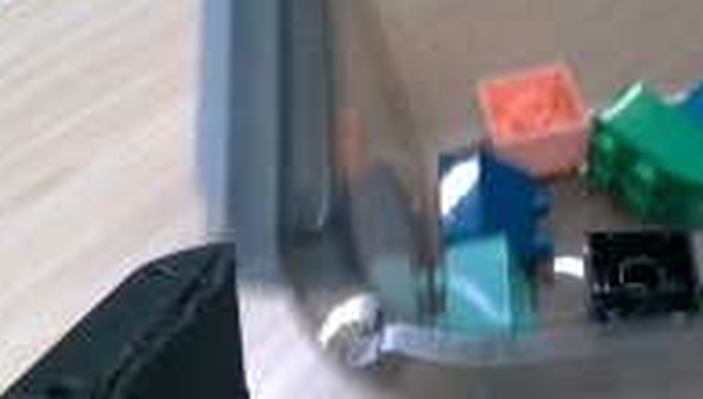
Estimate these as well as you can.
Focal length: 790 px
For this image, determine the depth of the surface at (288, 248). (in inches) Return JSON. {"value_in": 5.3}
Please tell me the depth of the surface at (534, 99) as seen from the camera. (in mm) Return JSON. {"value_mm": 261}
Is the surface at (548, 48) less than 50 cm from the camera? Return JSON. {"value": true}
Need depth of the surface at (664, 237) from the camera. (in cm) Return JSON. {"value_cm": 22.6}
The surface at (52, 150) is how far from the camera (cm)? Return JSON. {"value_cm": 33.5}
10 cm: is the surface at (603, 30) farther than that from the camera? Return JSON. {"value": true}
